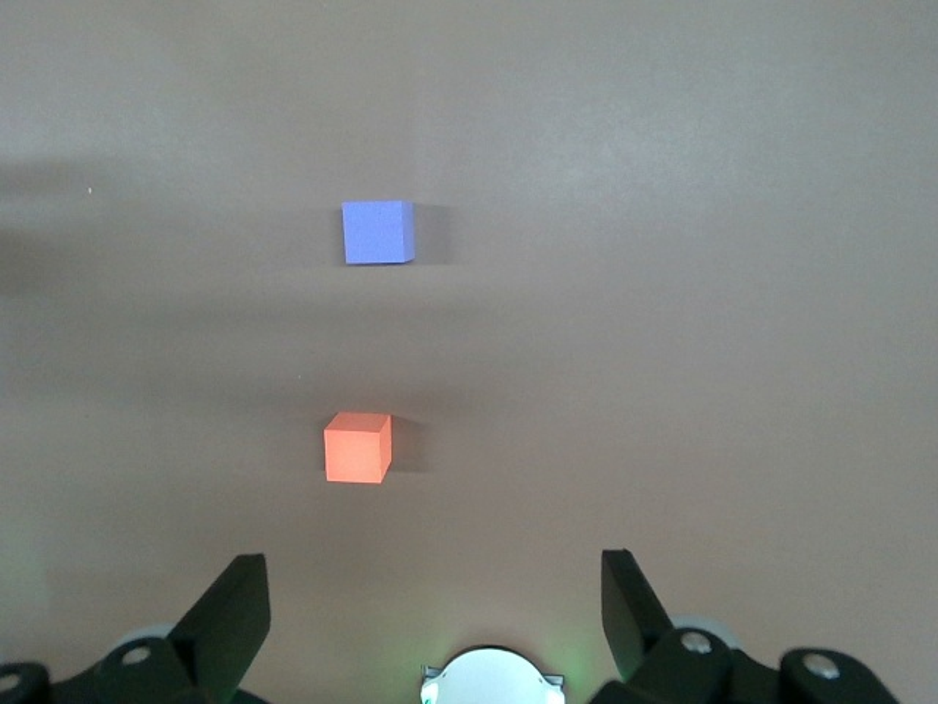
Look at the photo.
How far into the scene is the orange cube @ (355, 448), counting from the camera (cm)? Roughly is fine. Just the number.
62

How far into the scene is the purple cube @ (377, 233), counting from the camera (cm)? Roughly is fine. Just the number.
56

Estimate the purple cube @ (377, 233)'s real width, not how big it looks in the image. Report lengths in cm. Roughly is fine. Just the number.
7

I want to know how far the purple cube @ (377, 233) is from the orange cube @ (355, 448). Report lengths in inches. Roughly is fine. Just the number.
9

